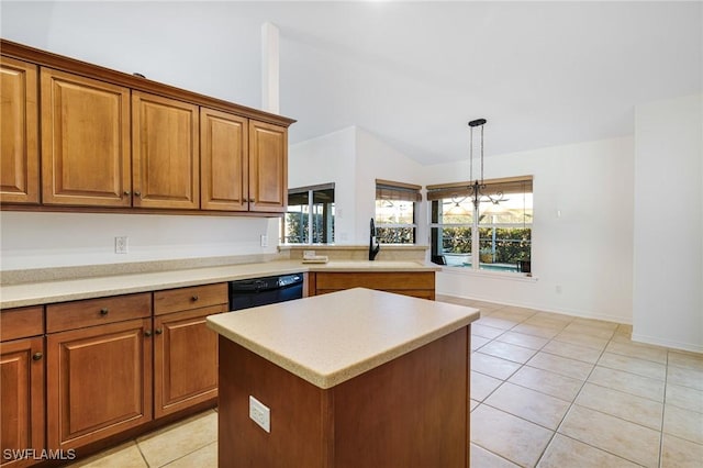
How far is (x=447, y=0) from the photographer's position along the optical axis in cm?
238

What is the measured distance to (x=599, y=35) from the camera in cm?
250

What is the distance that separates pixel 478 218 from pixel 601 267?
1791mm

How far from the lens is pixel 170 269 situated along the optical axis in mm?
2395

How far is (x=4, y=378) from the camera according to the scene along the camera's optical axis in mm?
1401

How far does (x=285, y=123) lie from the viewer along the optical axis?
2.85 m

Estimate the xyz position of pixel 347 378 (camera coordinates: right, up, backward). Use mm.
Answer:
(-10, -365, -801)

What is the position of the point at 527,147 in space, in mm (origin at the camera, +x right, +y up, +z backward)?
(2571, 1258, -4625)

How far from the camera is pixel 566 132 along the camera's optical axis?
4.06 metres

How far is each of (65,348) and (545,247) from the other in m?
5.24

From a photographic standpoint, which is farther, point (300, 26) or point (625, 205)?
point (625, 205)

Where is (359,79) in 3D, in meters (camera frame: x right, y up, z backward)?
(0.09, 1.73, -3.55)

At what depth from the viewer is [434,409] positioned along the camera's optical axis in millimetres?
1158

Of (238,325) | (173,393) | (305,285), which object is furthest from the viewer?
(305,285)

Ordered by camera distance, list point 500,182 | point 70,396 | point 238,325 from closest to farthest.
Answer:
point 238,325, point 70,396, point 500,182

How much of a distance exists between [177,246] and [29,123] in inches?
43.1

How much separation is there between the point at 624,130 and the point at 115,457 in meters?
5.60

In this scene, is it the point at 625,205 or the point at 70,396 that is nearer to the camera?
the point at 70,396

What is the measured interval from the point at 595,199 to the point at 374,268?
3.51 meters

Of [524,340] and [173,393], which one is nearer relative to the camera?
[173,393]

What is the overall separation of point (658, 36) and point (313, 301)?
10.9ft

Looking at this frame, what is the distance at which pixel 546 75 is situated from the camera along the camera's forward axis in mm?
3023

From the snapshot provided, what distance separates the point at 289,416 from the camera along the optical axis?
0.90 m
